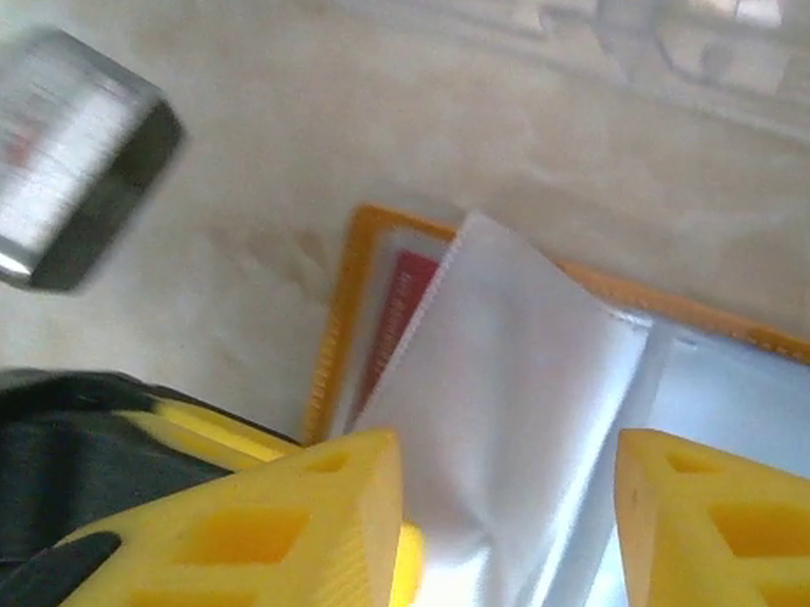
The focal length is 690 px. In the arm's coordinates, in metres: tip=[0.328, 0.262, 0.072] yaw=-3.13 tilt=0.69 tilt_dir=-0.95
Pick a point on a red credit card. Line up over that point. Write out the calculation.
Red credit card: at (413, 272)
Spot straight below the gripper: (627, 394)
Error right in the image ≈ -0.060 m
Error up in the image ≈ 0.026 m
Image right, in the arm's axes = (cos(yaw), sin(yaw)) = (cos(-3.13), sin(-3.13)) = (-1.000, -0.012)
Image up, in the arm's axes = (-sin(yaw), cos(yaw)) = (0.012, -1.000)
Move = error right × image right + error up × image up = -0.060 × (-1.000, -0.012) + 0.026 × (0.012, -1.000) = (0.060, -0.025) m
New position = tip + move = (0.328, 0.262) + (0.060, -0.025) = (0.388, 0.237) m
Length of the move = √(0.060² + (-0.025)²) = 0.065 m
Lined up already (within 0.02 m)? 0.065 ≥ 0.02, so no
